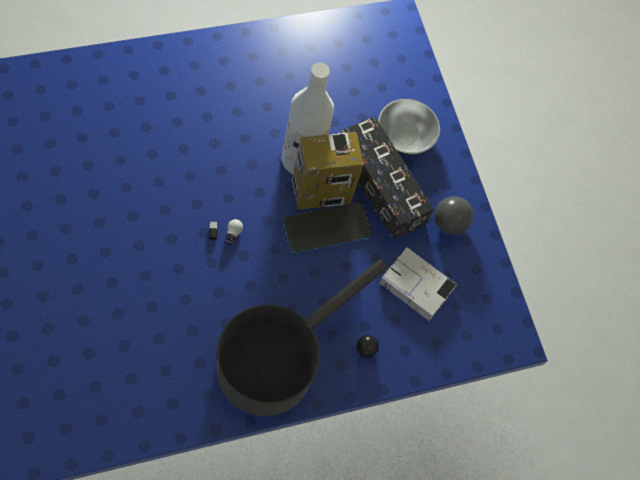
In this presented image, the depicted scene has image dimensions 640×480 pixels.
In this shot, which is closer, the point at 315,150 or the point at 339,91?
the point at 315,150

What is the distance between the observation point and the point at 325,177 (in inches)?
66.22

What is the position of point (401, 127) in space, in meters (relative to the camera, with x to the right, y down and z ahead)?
(0.161, -0.222, 1.883)

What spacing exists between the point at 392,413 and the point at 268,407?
1.048 meters

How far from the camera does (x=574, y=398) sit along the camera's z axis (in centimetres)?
263.1

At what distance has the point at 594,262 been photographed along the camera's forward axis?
2.810 m

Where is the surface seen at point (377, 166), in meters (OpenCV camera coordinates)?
(0.106, -0.136, 1.767)

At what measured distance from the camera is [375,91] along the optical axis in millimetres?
1915

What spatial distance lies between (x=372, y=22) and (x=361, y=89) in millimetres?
168

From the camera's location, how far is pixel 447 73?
9.904ft

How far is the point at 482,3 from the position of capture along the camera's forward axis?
314.9 centimetres

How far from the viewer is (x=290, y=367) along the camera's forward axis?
1658 millimetres

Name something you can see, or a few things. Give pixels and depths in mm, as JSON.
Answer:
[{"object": "bulb", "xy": [233, 231], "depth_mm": 1728}, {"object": "ball", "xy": [367, 346], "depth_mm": 1654}]

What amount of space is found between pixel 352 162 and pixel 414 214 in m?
0.163

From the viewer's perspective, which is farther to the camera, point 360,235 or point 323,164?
point 360,235

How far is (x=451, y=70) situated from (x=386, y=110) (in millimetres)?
1235

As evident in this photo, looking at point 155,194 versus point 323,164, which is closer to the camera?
point 323,164

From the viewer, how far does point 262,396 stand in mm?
1631
